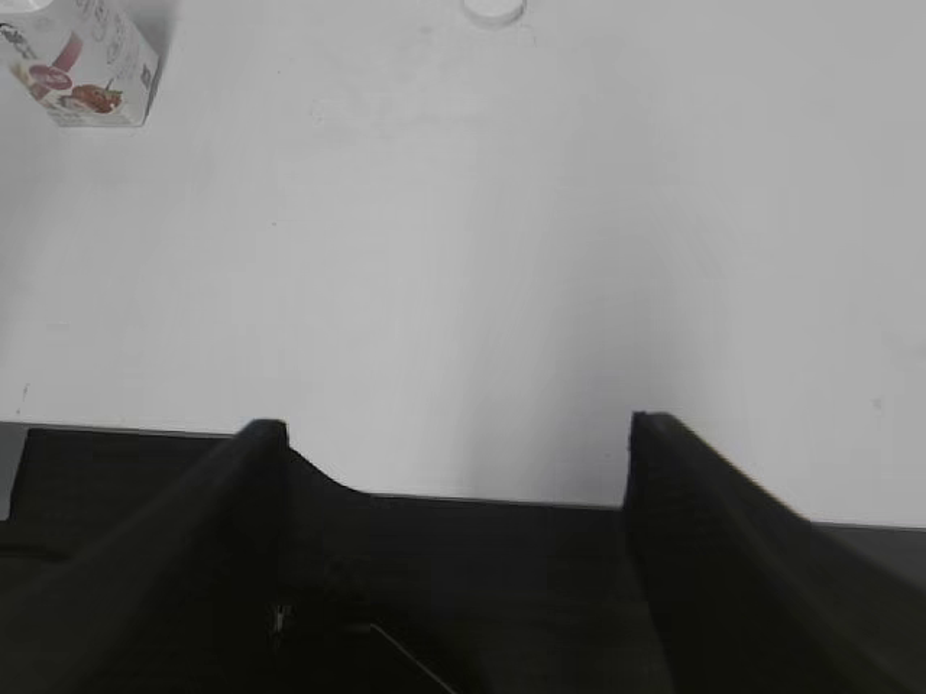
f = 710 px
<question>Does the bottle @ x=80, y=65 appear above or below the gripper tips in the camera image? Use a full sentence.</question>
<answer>The bottle @ x=80, y=65 appears above the gripper tips in the camera image.</answer>
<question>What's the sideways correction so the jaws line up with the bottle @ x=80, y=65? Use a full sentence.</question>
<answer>Measured sideways from the fingers, the position of the bottle @ x=80, y=65 is 18.6 centimeters left.</answer>
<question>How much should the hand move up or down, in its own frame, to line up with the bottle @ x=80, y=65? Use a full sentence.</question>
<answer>In the gripper's frame, the bottle @ x=80, y=65 sits relative to its pointing line, up or down, at 4.1 centimeters up.</answer>
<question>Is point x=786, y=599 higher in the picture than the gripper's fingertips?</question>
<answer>No.</answer>
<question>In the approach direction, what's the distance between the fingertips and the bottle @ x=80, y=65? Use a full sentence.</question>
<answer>Along the gripper's pointing direction, the bottle @ x=80, y=65 lies ahead of the fingertips by 28.9 centimeters.</answer>
